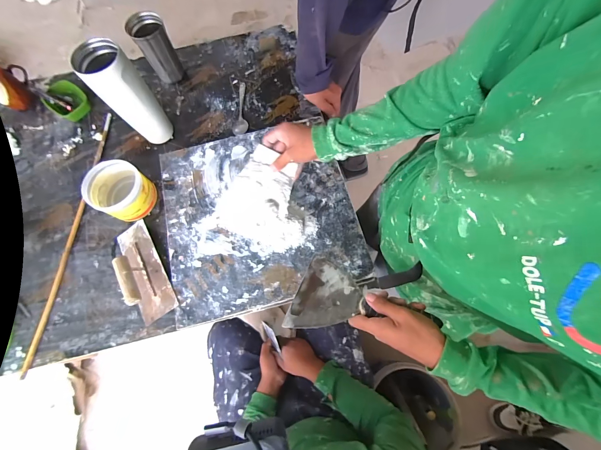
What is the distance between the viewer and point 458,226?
318 mm

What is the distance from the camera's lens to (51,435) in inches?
44.19

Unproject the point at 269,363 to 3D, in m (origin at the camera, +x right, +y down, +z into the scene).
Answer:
(-0.093, 0.414, 0.820)

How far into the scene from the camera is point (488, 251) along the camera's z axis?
282 millimetres

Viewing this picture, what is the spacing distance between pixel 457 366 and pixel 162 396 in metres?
1.345

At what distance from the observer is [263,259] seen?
573 mm

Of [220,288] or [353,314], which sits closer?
[353,314]

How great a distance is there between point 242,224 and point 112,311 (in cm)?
32.3

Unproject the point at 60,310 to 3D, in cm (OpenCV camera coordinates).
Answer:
(-50.8, 18.1, 57.8)

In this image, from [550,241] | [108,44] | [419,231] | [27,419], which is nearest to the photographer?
[550,241]

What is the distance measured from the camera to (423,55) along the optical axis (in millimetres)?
1712

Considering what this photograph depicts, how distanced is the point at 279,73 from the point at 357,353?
2.747ft

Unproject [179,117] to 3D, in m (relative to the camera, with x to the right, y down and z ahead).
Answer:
(-0.323, -0.287, 0.728)

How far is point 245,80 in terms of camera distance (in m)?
0.746

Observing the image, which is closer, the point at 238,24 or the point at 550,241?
the point at 550,241

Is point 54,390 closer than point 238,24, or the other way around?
point 54,390

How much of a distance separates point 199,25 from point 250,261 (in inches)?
88.37

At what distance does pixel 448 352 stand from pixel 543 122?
0.260 metres

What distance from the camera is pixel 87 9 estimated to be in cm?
200.1

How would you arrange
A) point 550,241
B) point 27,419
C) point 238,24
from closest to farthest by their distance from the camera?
point 550,241 < point 27,419 < point 238,24

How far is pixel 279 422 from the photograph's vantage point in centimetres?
29.7

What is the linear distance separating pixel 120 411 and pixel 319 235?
1.259 m

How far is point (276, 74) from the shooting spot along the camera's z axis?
75.0 centimetres
